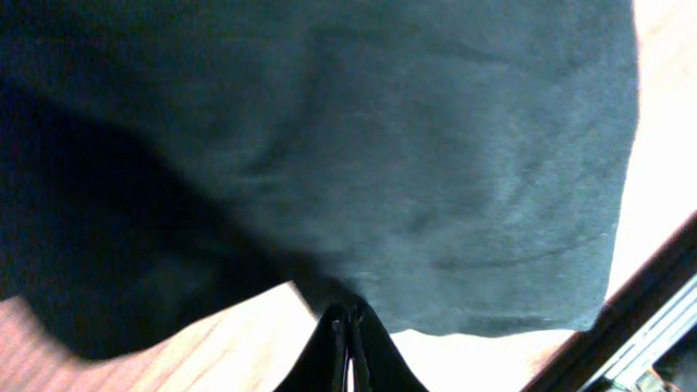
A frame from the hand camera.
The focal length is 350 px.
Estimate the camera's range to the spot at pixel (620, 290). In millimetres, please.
~220 mm.

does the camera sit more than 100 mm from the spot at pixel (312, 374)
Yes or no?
No.

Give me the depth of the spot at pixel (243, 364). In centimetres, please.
~13.5 cm.

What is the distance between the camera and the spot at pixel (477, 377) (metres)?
~0.205 m.

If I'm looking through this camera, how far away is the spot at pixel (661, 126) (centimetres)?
~16.3 cm.

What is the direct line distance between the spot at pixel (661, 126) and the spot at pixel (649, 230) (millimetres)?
~70 mm.

